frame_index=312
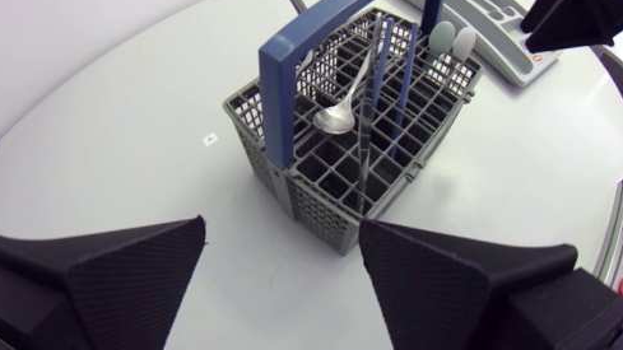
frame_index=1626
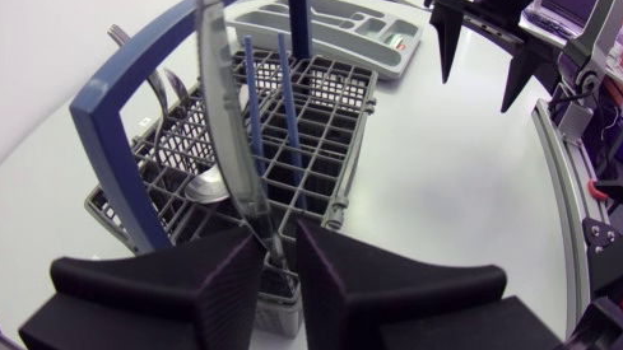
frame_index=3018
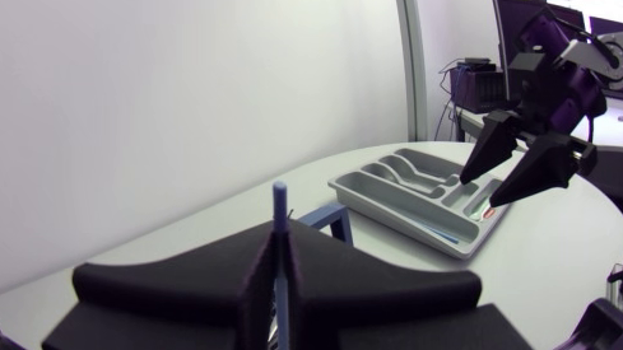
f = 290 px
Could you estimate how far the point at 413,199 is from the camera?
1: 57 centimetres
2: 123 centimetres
1
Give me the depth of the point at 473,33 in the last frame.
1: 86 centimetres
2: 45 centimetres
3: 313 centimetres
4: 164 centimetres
4
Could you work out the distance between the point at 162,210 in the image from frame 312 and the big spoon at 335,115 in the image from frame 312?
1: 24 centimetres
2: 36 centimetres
1
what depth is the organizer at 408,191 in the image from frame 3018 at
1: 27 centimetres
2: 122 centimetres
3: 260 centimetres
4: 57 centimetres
4
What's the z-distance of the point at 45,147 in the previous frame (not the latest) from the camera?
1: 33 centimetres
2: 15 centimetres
1
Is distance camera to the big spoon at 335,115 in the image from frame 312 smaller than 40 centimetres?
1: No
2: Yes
2
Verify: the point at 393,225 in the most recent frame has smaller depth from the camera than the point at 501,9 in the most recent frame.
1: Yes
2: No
1
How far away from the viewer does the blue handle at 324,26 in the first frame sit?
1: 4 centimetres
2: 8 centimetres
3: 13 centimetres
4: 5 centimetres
3
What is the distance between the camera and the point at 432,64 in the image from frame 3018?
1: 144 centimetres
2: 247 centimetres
1
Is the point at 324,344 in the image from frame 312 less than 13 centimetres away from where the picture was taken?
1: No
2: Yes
1
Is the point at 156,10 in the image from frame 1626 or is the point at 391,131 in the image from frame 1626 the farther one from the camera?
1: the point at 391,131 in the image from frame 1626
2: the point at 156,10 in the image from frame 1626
2
